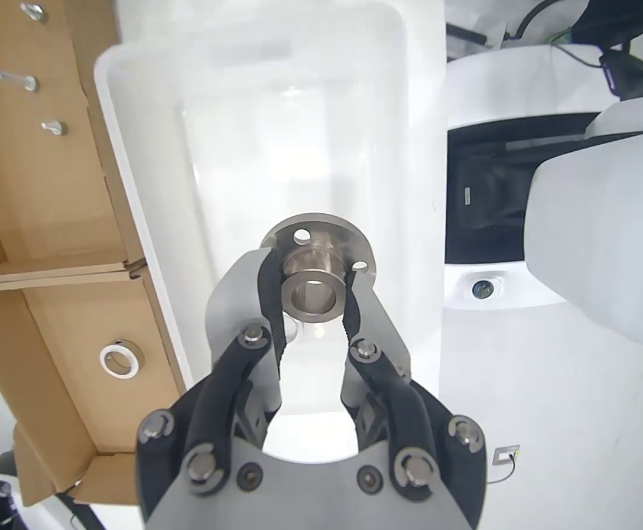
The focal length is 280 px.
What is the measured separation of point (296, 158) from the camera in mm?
279

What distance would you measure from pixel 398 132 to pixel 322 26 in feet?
0.32

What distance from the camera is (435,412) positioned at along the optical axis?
76 millimetres

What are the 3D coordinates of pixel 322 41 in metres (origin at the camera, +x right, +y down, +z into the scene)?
(0.001, -0.189, 0.241)

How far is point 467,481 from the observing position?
6.0 cm

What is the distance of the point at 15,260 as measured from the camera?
30.0cm

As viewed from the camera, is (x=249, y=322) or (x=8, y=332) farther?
(x=8, y=332)

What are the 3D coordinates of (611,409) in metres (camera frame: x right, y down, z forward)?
(1.464, 0.722, 1.319)

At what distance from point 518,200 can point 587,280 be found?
474 millimetres

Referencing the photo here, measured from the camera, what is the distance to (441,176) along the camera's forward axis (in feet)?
0.94

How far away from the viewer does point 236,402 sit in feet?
0.23

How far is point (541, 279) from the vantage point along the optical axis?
0.34 m

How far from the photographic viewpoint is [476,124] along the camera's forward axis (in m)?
0.58

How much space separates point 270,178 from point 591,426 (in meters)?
2.03

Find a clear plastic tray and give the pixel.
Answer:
(117, 82)

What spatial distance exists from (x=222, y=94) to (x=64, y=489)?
1.823 ft

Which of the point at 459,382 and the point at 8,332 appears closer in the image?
the point at 8,332

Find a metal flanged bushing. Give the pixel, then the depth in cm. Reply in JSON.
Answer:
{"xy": [319, 253], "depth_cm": 12.2}

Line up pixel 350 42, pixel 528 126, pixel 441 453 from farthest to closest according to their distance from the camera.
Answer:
pixel 528 126 > pixel 350 42 > pixel 441 453
